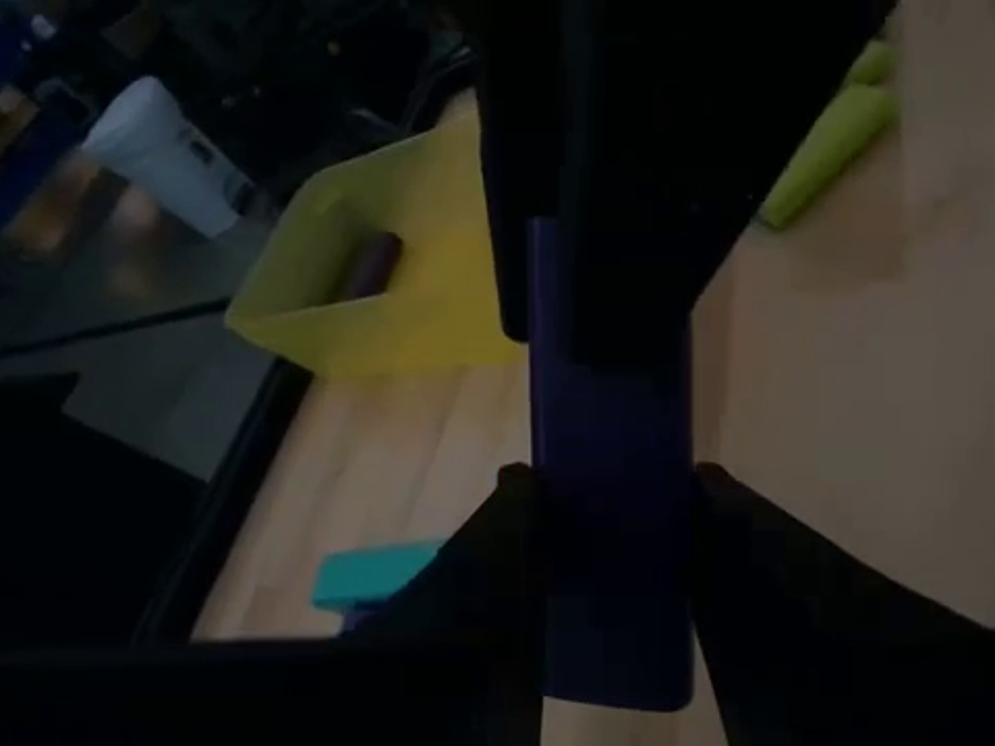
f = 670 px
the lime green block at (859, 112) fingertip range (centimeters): 25.7
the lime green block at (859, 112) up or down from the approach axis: up
